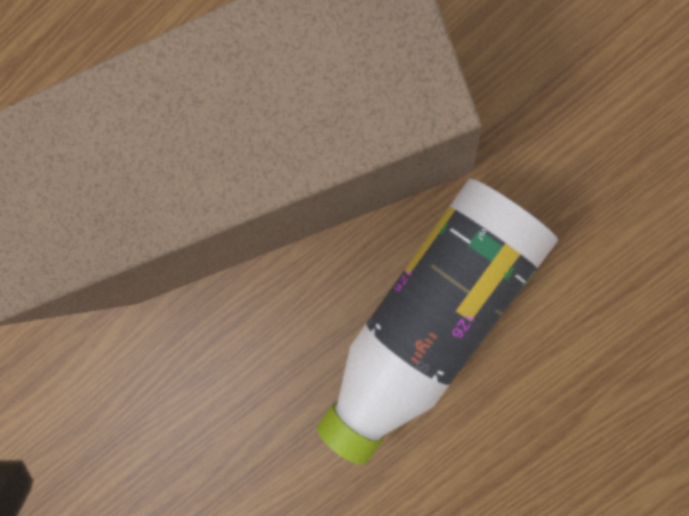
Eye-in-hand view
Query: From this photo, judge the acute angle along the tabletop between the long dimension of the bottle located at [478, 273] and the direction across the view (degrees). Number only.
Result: 55
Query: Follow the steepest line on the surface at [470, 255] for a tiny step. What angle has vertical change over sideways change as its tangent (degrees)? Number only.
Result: 9
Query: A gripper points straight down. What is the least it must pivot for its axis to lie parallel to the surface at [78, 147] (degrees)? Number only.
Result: 90
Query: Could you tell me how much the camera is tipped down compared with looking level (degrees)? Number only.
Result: 80
